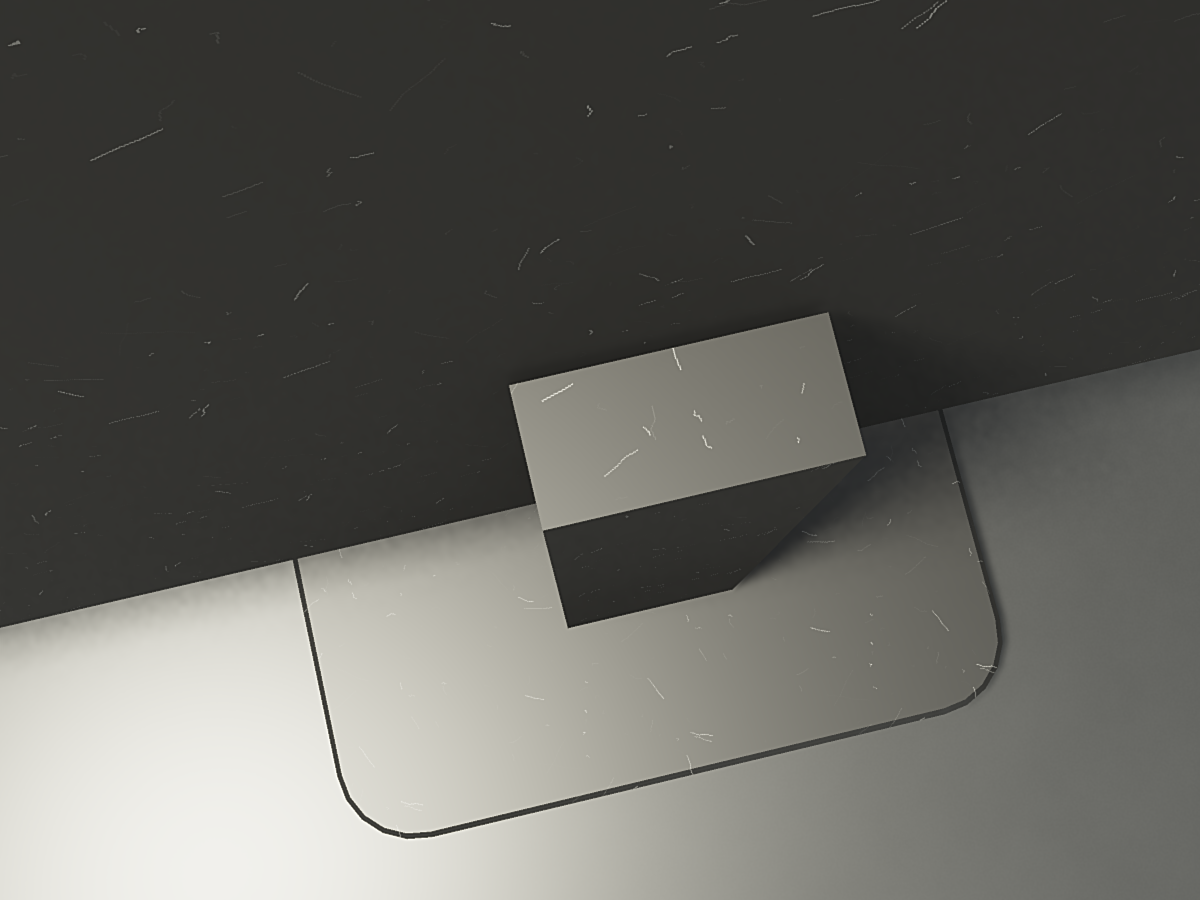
(1) What is the distance between the camera and the monitor at (643, 309), in centimetres? Return JSON.
Solution: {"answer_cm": 25.6}
(2) What is the distance between the camera and the surface at (378, 622), in centimetres? Return JSON.
Solution: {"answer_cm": 54.2}
(3) What is the distance between the camera and the surface at (870, 691), in centimetres? Return JSON.
Solution: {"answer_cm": 53.9}
(4) What is the distance between the camera and the surface at (491, 703), in centimetres? Return JSON.
Solution: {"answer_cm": 53.8}
(5) What is the distance between the camera and the surface at (677, 300), in centimetres? Return JSON.
Solution: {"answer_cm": 25.5}
(6) What is the distance between the camera and the surface at (562, 34), in centimetres? Return JSON.
Solution: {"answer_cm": 14.9}
(7) Depth check: is the surface at (910, 504) in front of the surface at (782, 172) from the camera's point of view? Return JSON.
Solution: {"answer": false}
(8) Estimate how far the monitor at (643, 309) lies from the surface at (910, 504) in the physical scene. (Unit: centimetres) Return JSON.
Solution: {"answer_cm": 31.1}
